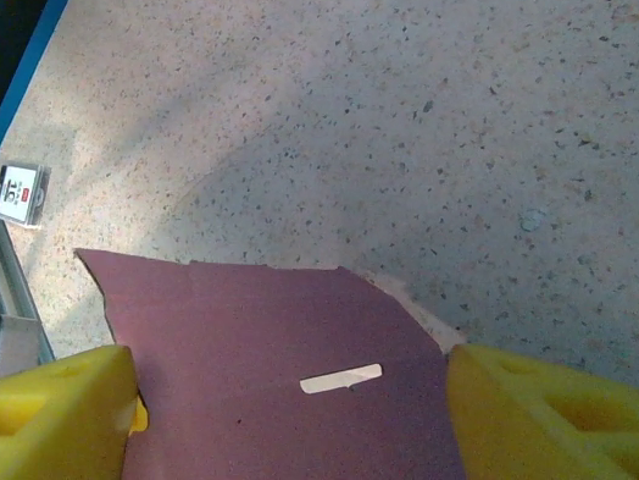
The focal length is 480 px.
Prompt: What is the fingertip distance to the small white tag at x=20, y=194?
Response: 0.409 m

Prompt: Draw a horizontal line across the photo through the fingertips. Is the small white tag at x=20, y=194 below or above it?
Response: above

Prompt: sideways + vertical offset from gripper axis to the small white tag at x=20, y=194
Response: 0.239 m to the left, 0.118 m down

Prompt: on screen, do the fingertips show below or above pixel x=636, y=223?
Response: below

